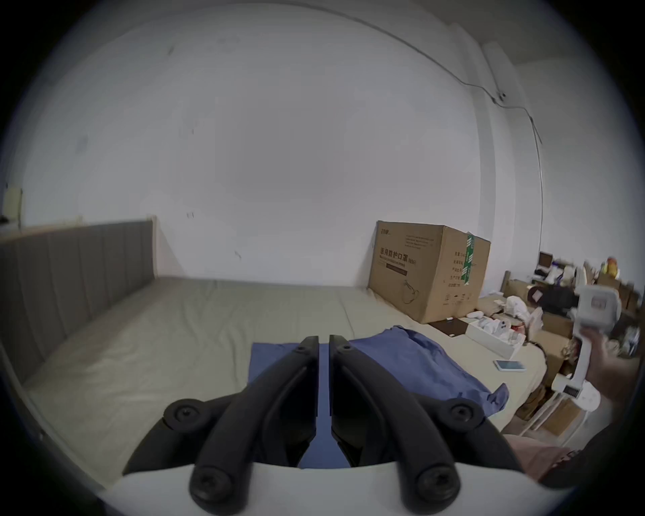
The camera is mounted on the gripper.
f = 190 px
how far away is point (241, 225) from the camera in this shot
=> roughly 108.6 cm
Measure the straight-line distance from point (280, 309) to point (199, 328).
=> roughly 37.2 cm
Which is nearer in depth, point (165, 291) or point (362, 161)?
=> point (165, 291)
